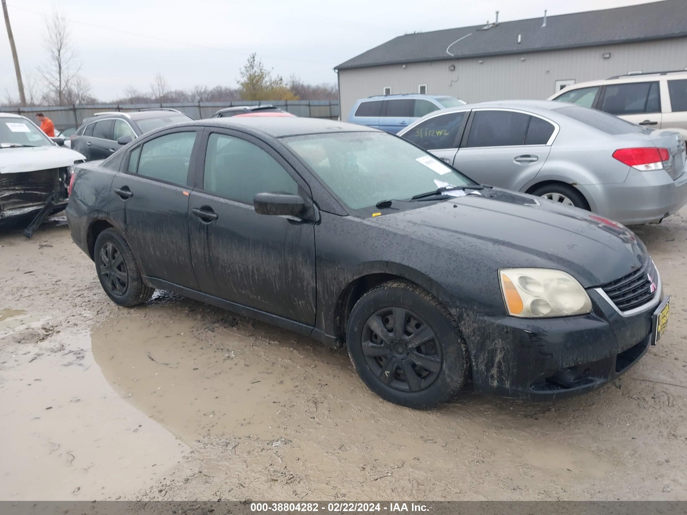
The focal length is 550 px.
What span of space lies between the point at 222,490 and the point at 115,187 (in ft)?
9.91

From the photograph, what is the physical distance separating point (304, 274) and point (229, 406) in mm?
920

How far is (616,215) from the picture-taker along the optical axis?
5492 millimetres

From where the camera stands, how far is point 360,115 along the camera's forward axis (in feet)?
49.1

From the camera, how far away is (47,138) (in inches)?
356

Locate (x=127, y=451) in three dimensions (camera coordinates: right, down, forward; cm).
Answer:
(-115, 103, 294)

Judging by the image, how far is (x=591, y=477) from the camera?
2.57 meters

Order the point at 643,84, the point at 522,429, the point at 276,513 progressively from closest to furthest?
the point at 276,513
the point at 522,429
the point at 643,84

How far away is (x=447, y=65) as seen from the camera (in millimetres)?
27297

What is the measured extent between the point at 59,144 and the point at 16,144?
2.42 metres

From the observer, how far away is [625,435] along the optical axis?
2.87m

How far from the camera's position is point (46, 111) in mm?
25469

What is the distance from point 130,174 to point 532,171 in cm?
399

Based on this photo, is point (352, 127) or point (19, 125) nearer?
point (352, 127)

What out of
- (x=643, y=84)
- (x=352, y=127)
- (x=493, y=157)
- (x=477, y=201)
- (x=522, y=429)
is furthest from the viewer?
(x=643, y=84)

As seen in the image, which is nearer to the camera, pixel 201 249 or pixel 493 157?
pixel 201 249

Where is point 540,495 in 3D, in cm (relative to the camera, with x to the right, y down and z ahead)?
(88, 107, 247)

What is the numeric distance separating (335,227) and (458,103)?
39.8 ft

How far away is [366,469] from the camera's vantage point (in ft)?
8.82

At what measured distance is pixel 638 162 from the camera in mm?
5406

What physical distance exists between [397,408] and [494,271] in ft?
3.34

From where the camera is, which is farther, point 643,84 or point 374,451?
point 643,84

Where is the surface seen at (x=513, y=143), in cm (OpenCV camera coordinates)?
(188, -126, 608)
